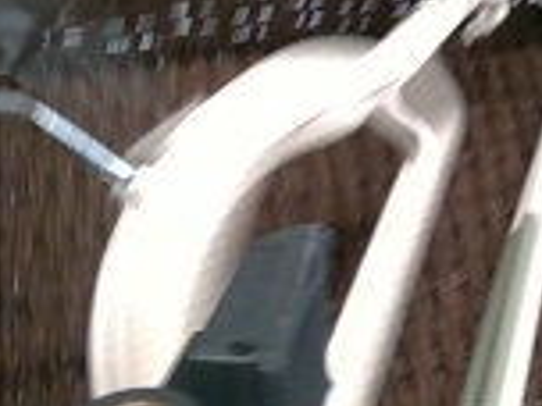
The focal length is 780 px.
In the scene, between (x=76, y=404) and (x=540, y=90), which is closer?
(x=76, y=404)

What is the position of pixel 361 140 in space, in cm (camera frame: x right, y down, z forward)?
(3.7, -2.5, 30.7)

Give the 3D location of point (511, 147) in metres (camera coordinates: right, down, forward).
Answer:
(0.098, -0.023, 0.307)

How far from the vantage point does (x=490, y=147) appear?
0.306m

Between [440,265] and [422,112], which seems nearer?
[440,265]

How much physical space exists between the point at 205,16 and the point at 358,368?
0.158 metres

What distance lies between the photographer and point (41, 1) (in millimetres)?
305

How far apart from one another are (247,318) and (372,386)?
0.177 metres

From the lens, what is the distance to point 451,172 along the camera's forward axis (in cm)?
29.8

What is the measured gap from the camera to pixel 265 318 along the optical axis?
83 millimetres

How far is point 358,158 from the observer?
303mm

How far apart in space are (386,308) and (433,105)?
0.090 metres

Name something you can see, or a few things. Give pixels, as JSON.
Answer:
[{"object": "white hanger", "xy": [401, 236]}]

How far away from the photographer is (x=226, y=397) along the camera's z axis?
0.075 meters

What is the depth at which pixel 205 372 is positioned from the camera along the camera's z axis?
0.249 feet

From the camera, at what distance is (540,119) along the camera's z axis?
31.5 centimetres

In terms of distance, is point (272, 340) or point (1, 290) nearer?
point (272, 340)

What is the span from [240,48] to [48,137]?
85mm
